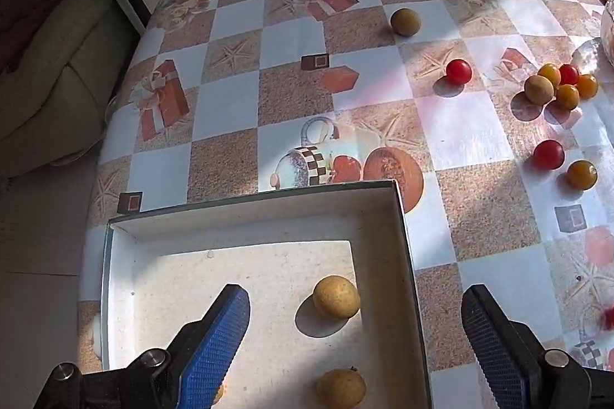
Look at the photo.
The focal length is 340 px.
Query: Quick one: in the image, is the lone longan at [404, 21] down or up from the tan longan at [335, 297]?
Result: Up
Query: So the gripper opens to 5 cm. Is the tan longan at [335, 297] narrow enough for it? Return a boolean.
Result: True
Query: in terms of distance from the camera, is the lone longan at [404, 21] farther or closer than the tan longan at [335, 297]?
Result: Farther
